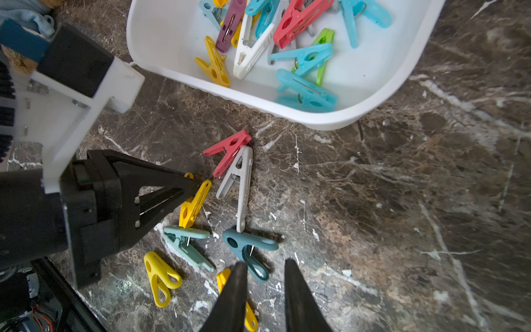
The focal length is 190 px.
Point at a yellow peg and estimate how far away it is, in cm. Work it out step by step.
Position in the image: (192, 205)
Endpoints: (181, 226), (203, 182)
Apparent size = sqrt((203 - 181)^2 + (226 - 182)^2) = 49 px
True size: about 5.3 cm
Distance = focal length * true size / apparent size = 190 * 5.3 / 49 = 20.6 cm
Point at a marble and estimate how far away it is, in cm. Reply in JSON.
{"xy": [401, 201], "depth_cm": 14.5}
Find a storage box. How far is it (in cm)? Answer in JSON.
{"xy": [362, 75], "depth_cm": 15.9}
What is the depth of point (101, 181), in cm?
12.5
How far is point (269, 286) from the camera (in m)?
0.18
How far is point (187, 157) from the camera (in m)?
0.23
